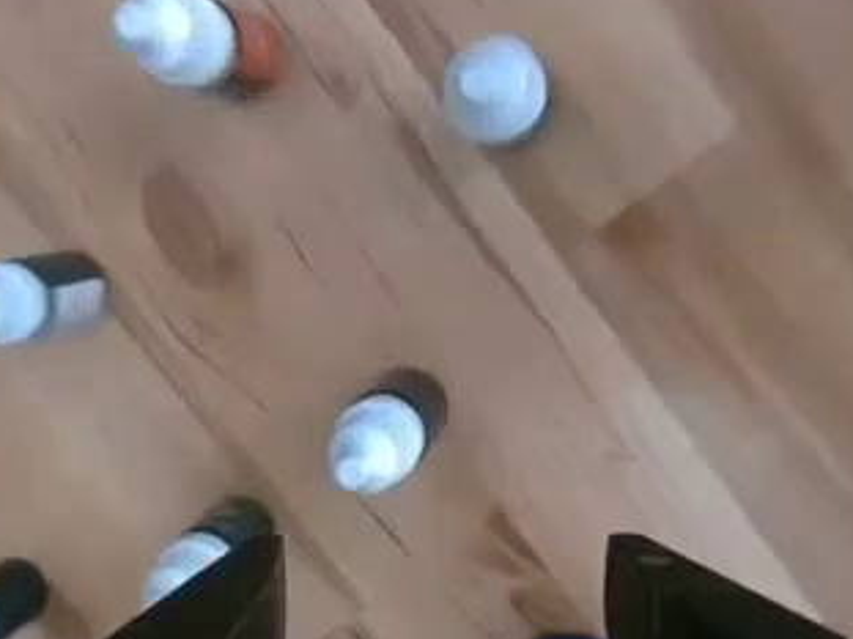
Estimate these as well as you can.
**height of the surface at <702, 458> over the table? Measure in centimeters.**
Its height is 0.0 centimeters.

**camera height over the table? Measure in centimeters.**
The camera is at 19.5 centimeters.

